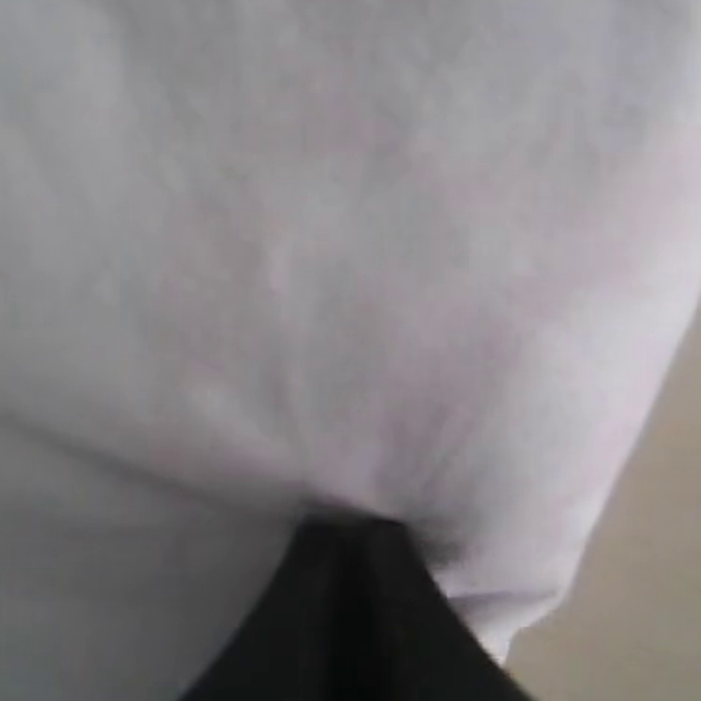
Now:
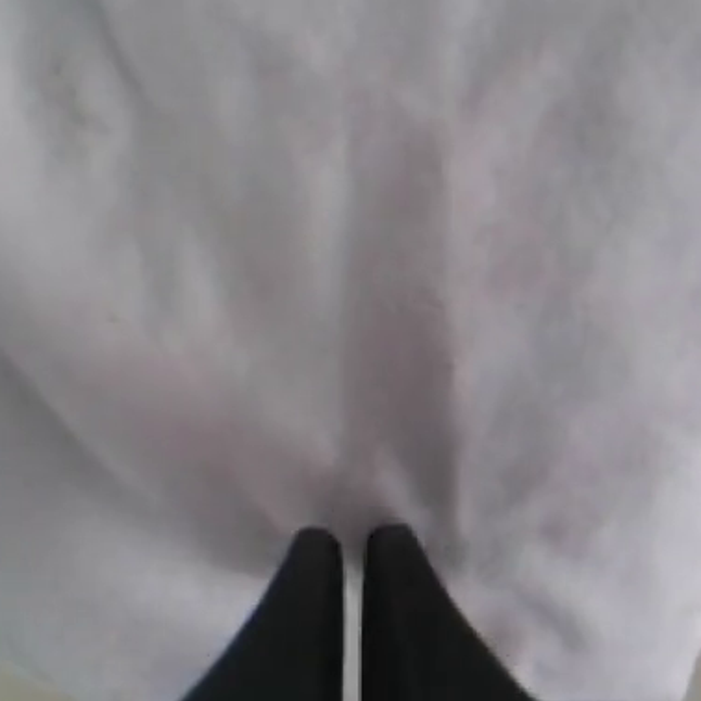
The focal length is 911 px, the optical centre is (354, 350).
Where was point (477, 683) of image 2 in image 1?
on the gripper
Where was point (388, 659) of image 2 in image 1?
on the gripper
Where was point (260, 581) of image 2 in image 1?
[86, 508]
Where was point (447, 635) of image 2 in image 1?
on the gripper
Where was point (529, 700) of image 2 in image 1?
on the gripper
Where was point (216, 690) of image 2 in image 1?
on the gripper
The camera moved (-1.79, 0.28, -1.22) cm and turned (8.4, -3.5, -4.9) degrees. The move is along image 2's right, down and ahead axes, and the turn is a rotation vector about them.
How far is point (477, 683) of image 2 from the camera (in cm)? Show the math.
In image 1: it moves with the camera, so can't triangulate
Estimated depth ~ 8.1 cm
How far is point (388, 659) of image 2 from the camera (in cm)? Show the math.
In image 1: it moves with the camera, so can't triangulate
Estimated depth ~ 8.6 cm
